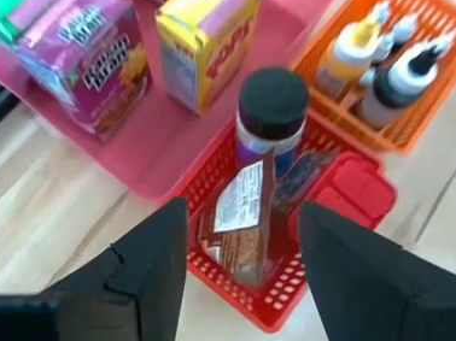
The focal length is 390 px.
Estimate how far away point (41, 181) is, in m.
0.349
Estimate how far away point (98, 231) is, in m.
0.336
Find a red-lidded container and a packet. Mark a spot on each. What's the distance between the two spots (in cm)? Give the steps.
Red-lidded container: pixel (351, 190), depth ≈ 24.3 cm
Packet: pixel (80, 52), depth ≈ 24.4 cm
Gap in the image plane ≈ 19.0 cm
Depth gap = 24.4 - 24.3 = 0.1 cm
Straight-line distance = √(gap in the image plane² + depth gap²) = √(19.0² + 0.1²) = 19.0 cm
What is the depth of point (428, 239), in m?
0.336
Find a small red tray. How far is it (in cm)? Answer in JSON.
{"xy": [163, 136], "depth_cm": 35.9}
